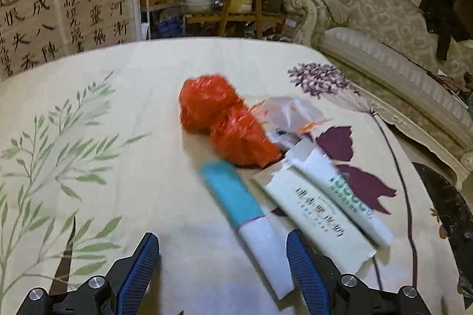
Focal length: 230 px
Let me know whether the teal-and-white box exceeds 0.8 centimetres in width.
yes
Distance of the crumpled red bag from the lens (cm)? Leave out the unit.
14.3
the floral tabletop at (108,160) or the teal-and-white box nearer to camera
teal-and-white box
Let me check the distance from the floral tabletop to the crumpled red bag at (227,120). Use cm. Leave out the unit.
9.5
